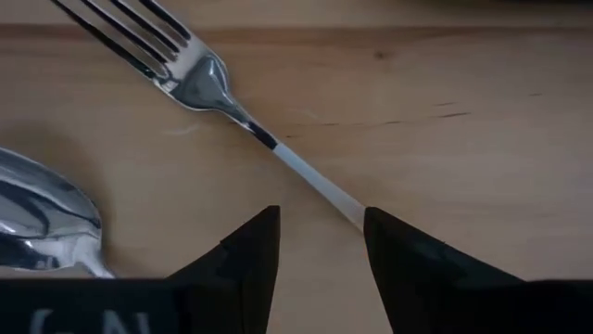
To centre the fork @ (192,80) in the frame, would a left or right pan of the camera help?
left
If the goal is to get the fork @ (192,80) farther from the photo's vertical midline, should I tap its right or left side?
right
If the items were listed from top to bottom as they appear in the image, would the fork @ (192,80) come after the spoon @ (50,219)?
no
